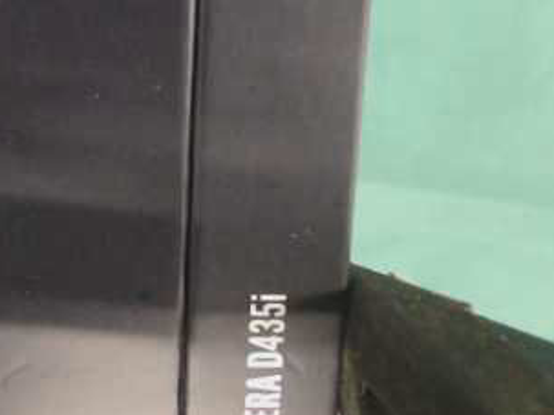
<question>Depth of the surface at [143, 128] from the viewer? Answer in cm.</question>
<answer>Approx. 13 centimetres.</answer>
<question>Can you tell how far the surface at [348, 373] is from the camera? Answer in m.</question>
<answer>Approx. 0.15 metres.</answer>
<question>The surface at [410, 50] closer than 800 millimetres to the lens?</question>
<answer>Yes.</answer>
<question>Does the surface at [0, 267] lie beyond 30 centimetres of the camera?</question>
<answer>No.</answer>
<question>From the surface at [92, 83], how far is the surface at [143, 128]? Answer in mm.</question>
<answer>Approx. 7 millimetres.</answer>
